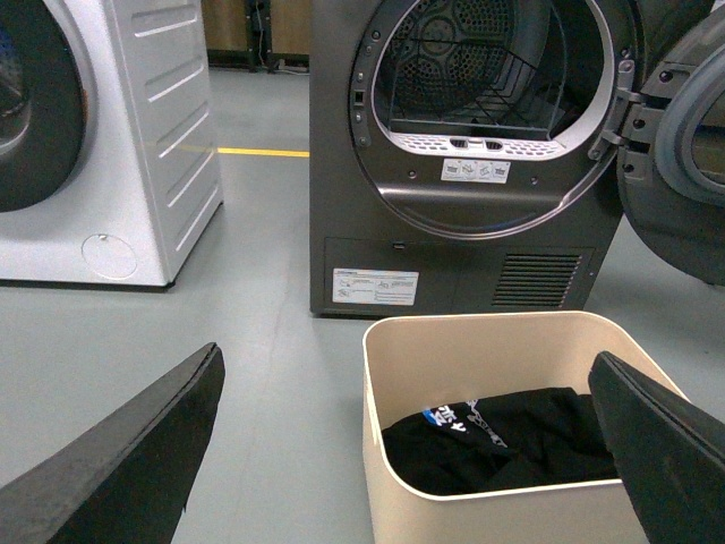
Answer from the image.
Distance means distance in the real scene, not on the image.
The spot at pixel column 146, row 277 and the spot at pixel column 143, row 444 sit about 1.072 meters from each other.
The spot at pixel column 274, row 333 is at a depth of 0.937 meters.
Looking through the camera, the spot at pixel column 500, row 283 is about 0.947 meters away.
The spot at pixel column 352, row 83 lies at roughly 0.741 meters from the camera.
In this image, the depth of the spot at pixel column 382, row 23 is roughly 0.705 meters.
